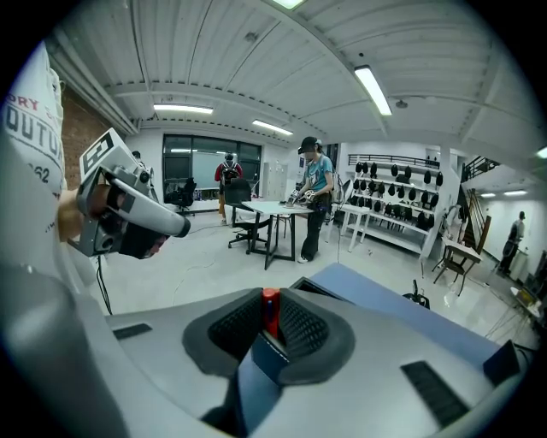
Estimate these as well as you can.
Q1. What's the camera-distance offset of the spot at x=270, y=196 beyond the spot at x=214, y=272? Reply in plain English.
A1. My estimate is 3.30 m.

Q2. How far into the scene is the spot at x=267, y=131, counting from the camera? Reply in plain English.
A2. It's 3.54 m away.

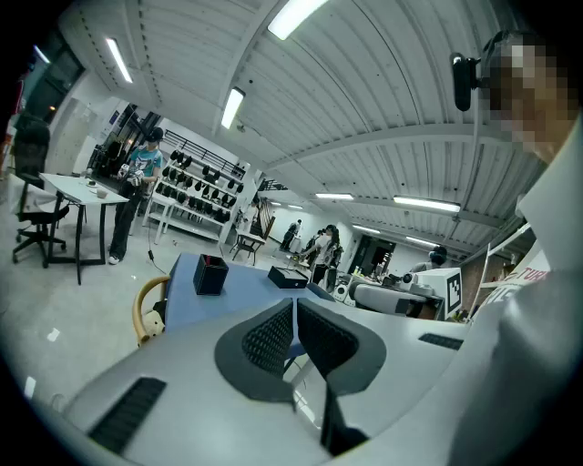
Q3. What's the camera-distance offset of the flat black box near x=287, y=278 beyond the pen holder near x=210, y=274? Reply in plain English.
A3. My estimate is 0.36 m.

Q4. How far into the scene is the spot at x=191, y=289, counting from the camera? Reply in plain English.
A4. It's 0.40 m away.

